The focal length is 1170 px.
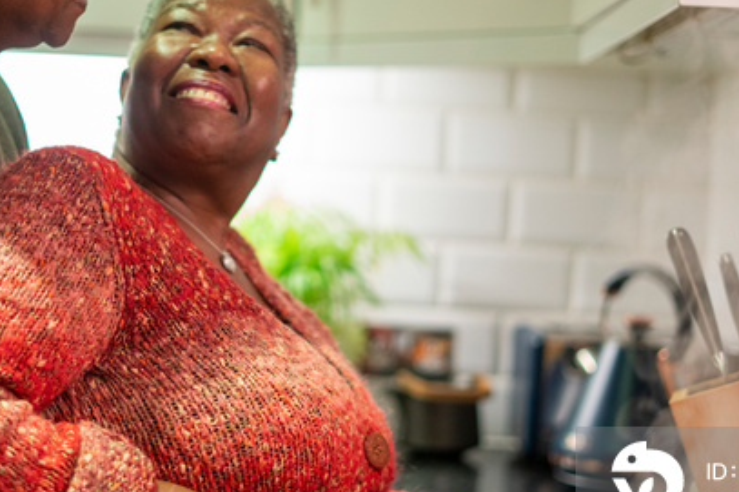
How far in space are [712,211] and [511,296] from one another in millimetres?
449

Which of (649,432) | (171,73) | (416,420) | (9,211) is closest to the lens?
(9,211)

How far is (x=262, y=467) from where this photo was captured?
3.26ft

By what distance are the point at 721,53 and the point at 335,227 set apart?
0.90m

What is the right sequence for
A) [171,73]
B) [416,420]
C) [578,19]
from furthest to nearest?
[416,420] > [578,19] > [171,73]

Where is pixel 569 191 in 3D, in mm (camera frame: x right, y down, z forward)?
(427, -117, 2535)

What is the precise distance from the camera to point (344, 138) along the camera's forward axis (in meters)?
2.55

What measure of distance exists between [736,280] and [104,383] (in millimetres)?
704

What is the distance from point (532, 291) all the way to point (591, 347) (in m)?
0.29

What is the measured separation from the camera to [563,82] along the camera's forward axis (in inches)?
99.2

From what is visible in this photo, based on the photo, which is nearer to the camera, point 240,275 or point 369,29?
point 240,275

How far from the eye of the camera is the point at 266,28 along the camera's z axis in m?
1.25

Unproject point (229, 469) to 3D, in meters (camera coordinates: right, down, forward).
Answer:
(-0.12, 0.19, 0.98)

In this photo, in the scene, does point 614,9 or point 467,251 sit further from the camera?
point 467,251

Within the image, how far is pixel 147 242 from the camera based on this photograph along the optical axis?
1009 millimetres

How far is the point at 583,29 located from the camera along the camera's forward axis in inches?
71.7

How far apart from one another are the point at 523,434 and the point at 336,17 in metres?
0.94

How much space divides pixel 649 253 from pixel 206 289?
1.66m

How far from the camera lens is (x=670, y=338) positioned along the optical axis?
90.0 inches

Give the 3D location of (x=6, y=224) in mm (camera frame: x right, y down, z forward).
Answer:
(-290, -17, 913)

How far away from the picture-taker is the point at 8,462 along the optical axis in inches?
31.6

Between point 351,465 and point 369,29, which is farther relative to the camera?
point 369,29

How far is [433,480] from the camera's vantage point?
2147mm
